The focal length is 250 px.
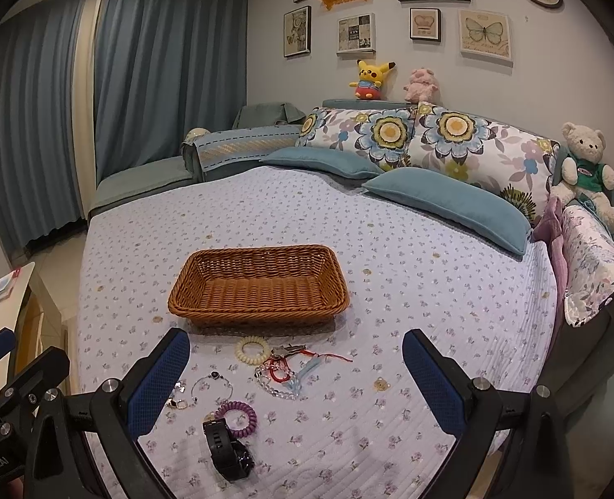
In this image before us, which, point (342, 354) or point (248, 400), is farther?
point (342, 354)

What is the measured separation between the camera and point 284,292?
0.463m

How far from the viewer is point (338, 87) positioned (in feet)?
4.819

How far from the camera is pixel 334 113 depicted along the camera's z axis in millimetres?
1294

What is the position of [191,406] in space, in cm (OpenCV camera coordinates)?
(-15.1, 20.6, 26.1)

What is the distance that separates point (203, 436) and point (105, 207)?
1.385 m

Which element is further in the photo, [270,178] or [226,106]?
[226,106]

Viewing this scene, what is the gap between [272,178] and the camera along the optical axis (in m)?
1.156

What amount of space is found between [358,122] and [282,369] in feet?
3.887

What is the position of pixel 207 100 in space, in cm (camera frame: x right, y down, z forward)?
(-97.1, -149.3, 205.9)

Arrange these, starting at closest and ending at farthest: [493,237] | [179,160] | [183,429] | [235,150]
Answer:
[183,429]
[493,237]
[235,150]
[179,160]

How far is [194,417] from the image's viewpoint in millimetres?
248

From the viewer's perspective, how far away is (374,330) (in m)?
0.396

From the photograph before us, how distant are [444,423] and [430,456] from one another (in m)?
0.246

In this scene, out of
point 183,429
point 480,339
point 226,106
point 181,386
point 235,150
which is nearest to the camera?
point 183,429

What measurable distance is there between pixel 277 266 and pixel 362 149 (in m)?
0.851

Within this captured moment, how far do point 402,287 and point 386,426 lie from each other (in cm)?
30.6

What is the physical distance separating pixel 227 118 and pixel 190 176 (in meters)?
1.289

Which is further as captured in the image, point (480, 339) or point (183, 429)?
point (480, 339)

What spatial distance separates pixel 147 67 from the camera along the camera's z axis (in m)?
1.511

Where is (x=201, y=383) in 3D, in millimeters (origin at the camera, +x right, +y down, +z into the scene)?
(-146, 187, 297)

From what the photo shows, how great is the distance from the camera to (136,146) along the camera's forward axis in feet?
5.999

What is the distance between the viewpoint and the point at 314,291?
0.476 metres
